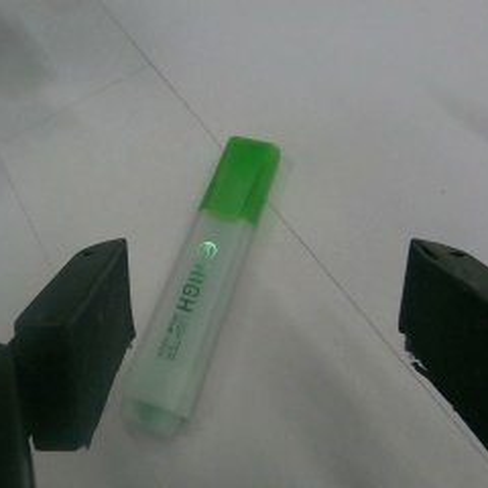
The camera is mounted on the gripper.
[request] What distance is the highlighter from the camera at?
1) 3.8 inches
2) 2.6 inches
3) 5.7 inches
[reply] 3)
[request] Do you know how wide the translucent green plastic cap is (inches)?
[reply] 0.9 inches
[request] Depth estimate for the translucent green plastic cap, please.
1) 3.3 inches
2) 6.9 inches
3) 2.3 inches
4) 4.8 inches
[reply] 2)
